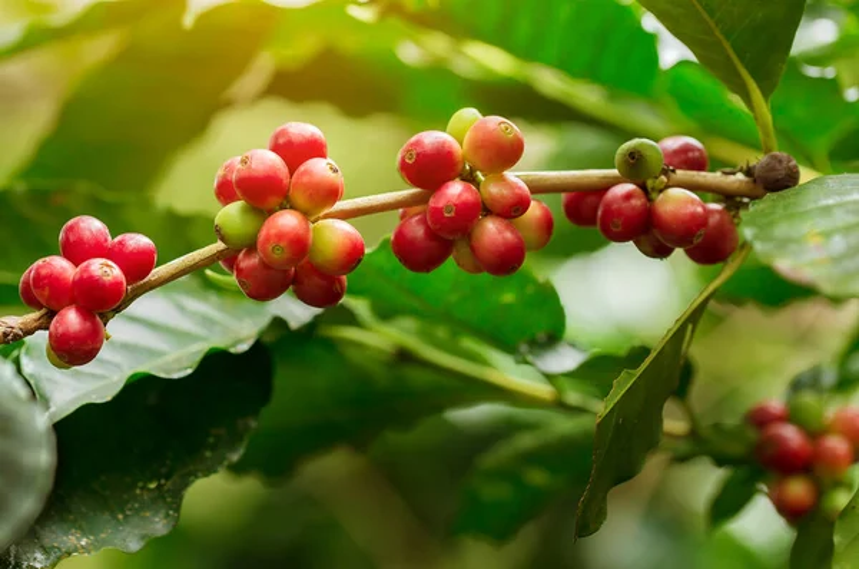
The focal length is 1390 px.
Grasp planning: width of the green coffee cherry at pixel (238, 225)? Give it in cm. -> 1.2cm
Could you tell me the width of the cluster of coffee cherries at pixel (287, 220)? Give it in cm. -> 4.0cm
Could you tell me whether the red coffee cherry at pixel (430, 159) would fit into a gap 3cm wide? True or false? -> true
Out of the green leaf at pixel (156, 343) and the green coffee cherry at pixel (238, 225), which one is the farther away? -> the green leaf
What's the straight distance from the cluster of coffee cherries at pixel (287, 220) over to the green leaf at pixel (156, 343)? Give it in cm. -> 8.9cm
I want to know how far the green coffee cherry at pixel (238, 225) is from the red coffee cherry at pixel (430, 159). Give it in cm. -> 4.7cm
